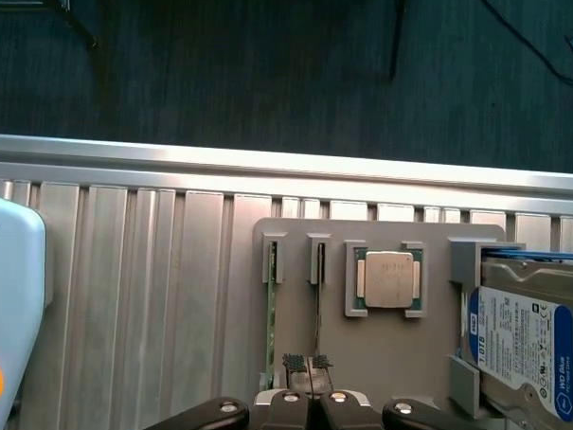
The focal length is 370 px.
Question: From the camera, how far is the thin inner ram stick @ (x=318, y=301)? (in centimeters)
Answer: I'd estimate 27.7 centimeters.

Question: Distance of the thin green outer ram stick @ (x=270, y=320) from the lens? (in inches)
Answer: About 11.1 inches.

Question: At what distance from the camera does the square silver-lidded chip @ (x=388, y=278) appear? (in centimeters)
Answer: Its depth is about 28.8 centimeters.

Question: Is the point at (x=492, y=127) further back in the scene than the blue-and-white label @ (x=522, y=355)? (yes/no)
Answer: yes

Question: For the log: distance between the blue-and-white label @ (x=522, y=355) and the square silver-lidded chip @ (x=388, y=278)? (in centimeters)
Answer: I'd say 9.9 centimeters.

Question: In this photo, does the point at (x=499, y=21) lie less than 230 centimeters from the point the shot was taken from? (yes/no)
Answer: yes

